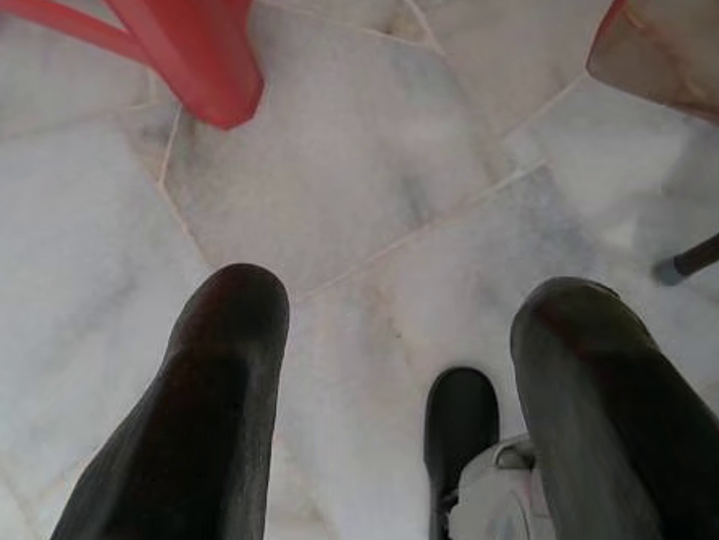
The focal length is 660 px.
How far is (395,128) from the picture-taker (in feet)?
2.19

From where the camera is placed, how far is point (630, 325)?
0.09 meters

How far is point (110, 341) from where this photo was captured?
2.159 ft

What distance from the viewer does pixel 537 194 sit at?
65.8cm

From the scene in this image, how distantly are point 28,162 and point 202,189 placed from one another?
186 millimetres

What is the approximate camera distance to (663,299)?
647 millimetres

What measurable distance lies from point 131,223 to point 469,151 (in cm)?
35.1

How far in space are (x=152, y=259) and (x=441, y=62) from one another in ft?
1.17

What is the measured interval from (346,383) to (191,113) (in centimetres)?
31.7

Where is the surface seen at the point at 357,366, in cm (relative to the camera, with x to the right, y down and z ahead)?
(-0.2, 9.6, 64.9)

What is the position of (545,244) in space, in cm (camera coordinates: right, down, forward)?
(18.6, -2.5, 65.4)

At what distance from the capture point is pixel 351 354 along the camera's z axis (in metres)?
0.65

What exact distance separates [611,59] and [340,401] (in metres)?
0.40

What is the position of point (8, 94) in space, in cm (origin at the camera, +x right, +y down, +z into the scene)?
(-36.6, -18.3, 67.9)

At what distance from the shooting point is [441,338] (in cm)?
64.9

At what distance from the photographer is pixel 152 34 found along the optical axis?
0.49 m

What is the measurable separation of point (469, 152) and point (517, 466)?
0.37 metres

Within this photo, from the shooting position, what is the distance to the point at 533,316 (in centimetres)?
9.8
